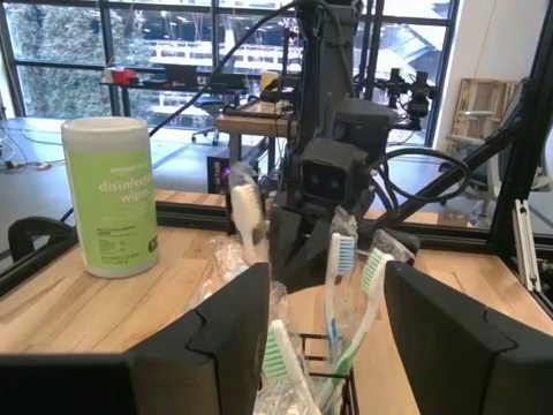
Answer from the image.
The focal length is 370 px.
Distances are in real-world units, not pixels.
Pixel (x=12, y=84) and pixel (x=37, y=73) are 1.1 feet apart.
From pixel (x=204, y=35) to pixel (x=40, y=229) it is 13.7 feet.
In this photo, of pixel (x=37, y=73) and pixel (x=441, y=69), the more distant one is pixel (x=37, y=73).
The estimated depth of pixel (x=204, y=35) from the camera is 14.0 feet.
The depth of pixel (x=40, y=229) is 2.0 feet.
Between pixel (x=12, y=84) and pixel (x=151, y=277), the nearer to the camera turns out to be pixel (x=151, y=277).
